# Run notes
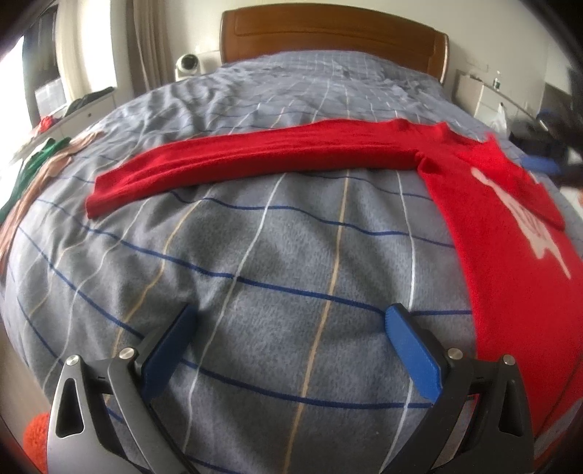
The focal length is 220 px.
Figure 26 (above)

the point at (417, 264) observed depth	110 millimetres
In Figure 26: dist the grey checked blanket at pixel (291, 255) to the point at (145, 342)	80 millimetres
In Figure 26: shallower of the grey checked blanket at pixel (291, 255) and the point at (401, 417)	the point at (401, 417)
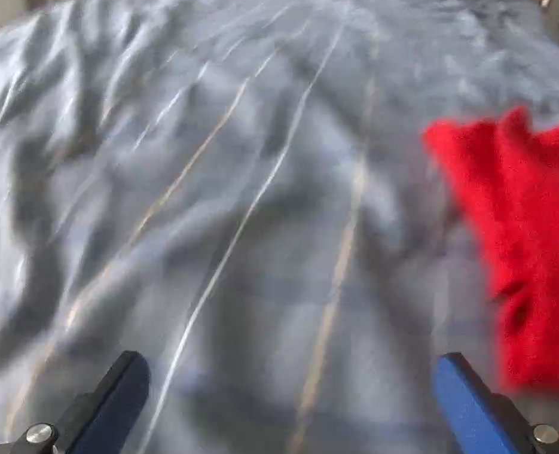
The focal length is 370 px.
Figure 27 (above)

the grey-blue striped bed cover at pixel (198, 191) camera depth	190 millimetres
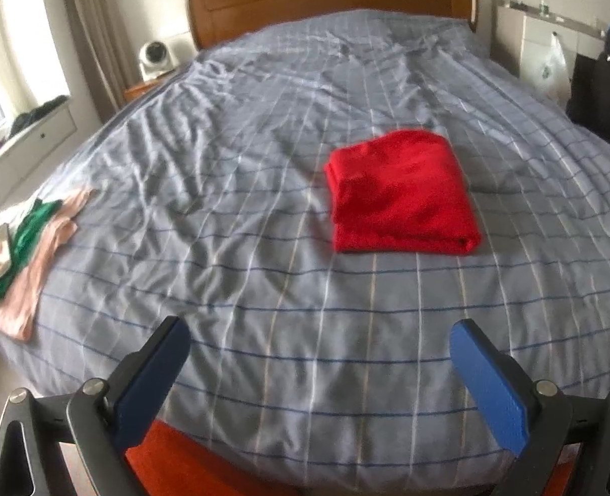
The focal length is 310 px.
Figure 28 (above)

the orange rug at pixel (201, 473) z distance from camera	206 millimetres
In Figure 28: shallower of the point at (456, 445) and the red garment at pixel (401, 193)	the point at (456, 445)
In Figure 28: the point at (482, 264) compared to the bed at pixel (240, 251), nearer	the point at (482, 264)
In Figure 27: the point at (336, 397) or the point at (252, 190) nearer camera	the point at (336, 397)
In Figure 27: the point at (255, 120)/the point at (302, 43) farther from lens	the point at (302, 43)
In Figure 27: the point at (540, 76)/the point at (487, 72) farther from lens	the point at (540, 76)
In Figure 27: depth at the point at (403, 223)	182 millimetres
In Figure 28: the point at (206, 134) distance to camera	629 millimetres
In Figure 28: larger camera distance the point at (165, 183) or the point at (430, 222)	the point at (165, 183)
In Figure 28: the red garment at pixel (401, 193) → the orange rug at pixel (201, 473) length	373 millimetres
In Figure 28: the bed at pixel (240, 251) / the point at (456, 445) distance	316 millimetres
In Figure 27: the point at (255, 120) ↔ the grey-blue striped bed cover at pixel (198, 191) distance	79 millimetres
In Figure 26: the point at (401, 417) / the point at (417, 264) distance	81 millimetres
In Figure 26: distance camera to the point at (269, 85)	497 millimetres
